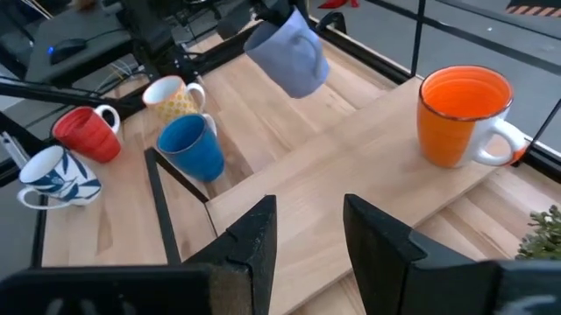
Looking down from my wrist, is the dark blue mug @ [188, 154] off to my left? Yes
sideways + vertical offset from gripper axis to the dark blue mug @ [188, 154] 16.2cm left, 9.1cm down
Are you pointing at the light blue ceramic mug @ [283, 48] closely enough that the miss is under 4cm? No
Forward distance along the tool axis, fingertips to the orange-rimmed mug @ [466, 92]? 24.7cm
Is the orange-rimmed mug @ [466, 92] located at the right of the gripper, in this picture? Yes
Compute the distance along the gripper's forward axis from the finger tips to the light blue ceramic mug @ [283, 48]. 27.9cm
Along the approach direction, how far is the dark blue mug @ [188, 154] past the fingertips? 31.6cm
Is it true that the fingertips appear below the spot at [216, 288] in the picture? No
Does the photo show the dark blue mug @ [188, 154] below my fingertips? No
